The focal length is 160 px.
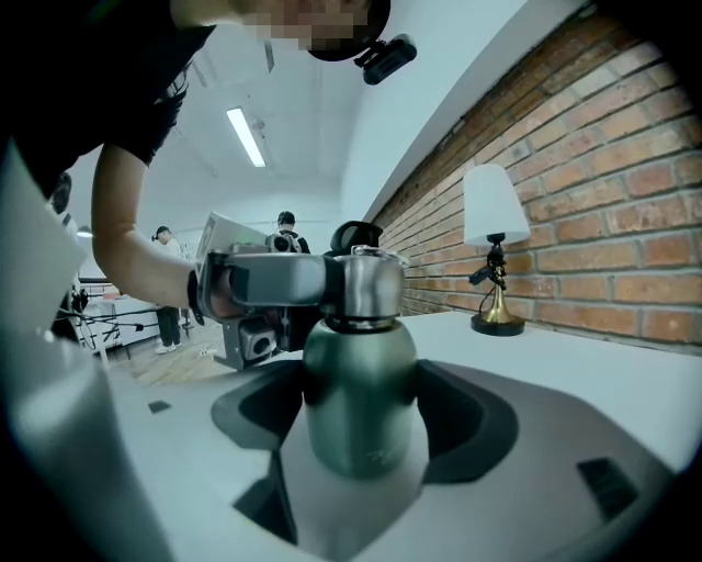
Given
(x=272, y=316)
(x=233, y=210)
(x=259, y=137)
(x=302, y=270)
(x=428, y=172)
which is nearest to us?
(x=302, y=270)

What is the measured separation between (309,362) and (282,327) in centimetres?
9.2

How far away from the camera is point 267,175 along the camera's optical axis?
3.30 m

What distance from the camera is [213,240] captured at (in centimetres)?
11.4

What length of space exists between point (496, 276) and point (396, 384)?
15.38 inches

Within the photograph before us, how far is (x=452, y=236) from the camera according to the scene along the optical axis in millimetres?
598

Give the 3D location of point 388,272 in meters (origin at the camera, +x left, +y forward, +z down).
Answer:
(-0.017, 0.091, -0.003)

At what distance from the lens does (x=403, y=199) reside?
39.86 inches

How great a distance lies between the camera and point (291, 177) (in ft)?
11.38

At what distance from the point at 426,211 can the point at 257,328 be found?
86.3 centimetres

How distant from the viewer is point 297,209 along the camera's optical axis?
352.4 centimetres

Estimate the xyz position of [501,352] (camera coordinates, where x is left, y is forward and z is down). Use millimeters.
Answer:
(-247, 215, 128)

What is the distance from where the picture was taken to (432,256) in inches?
29.06

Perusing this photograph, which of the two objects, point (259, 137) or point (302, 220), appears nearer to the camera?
point (259, 137)

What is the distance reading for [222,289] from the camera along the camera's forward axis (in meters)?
0.12

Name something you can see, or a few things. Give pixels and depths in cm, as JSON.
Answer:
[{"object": "lid", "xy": [368, 287], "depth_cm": 8.7}, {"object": "green travel cup", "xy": [359, 394], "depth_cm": 7.8}]

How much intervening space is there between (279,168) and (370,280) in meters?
4.30

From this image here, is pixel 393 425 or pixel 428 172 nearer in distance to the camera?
pixel 393 425
